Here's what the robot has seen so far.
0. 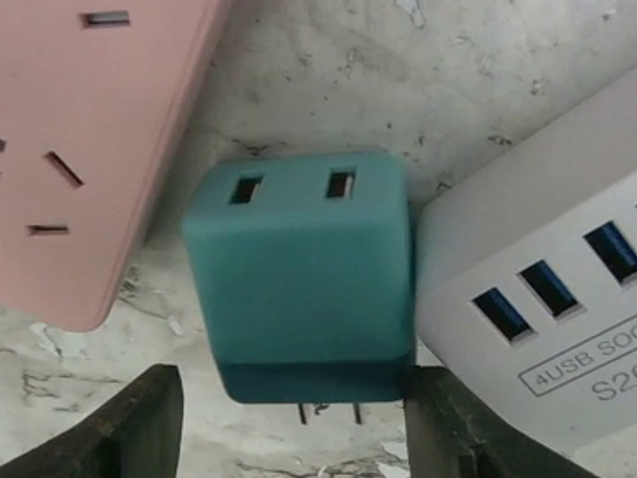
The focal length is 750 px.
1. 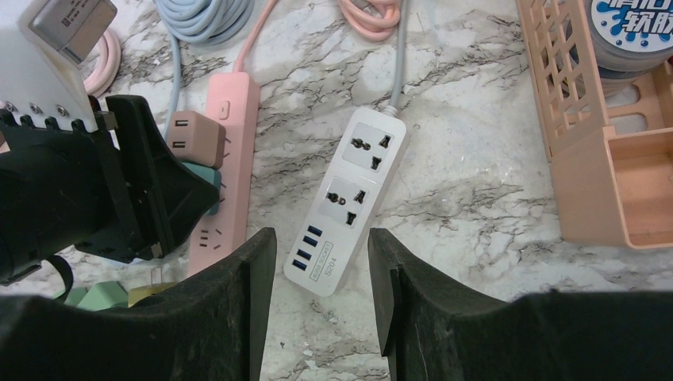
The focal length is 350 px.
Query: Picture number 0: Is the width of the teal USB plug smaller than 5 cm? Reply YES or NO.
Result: YES
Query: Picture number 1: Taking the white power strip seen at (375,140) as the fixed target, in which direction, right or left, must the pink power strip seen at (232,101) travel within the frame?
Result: Right
